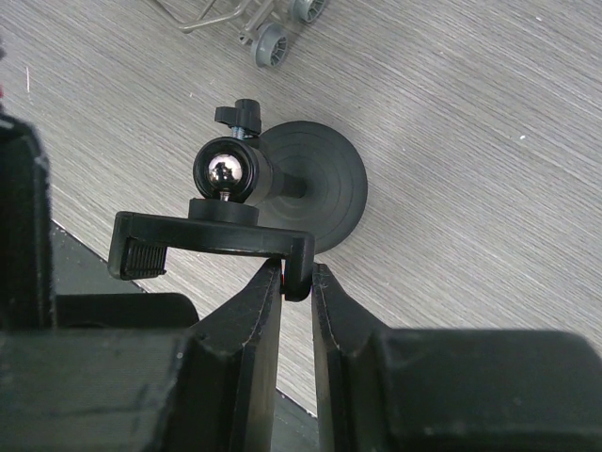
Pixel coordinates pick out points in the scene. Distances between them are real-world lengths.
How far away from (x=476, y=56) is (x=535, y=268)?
0.576 feet

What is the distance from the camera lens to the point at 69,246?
1.160 ft

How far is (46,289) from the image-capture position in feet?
0.230

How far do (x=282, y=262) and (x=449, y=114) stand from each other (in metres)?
0.223

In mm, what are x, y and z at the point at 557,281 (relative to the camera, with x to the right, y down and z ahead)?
(202, 44, 288)

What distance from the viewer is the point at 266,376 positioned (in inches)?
3.55

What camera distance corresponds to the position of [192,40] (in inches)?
12.81

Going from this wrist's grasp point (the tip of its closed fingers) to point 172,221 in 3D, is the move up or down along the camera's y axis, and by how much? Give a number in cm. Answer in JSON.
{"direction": "up", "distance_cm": 1.9}

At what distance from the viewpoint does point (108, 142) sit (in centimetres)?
34.3

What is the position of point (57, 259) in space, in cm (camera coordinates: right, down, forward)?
(-23.9, 3.3, 35.6)

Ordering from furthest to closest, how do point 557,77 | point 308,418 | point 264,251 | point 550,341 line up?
point 308,418, point 557,77, point 264,251, point 550,341

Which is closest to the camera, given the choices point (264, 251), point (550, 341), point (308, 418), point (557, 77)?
point (550, 341)

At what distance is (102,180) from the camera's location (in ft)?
1.133

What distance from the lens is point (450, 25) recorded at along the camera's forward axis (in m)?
0.292

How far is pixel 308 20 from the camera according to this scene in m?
0.299

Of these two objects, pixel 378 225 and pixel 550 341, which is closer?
pixel 550 341

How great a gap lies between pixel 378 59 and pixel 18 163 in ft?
0.955

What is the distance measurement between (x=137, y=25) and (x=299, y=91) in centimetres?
16.4

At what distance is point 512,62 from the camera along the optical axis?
287 millimetres

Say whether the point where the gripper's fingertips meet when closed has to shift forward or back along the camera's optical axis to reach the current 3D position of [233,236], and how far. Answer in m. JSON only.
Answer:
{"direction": "back", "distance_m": 0.025}

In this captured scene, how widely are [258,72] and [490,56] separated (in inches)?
7.46

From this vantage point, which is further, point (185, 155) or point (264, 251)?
point (185, 155)

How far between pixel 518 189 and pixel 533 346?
30.1 cm

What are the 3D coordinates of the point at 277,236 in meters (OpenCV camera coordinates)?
(-0.008, 0.004, 0.125)

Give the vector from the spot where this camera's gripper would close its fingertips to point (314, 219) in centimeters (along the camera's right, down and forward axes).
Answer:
(1.3, -2.3, 15.4)

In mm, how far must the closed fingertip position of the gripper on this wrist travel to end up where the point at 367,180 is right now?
177

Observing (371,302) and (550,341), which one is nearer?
(550,341)
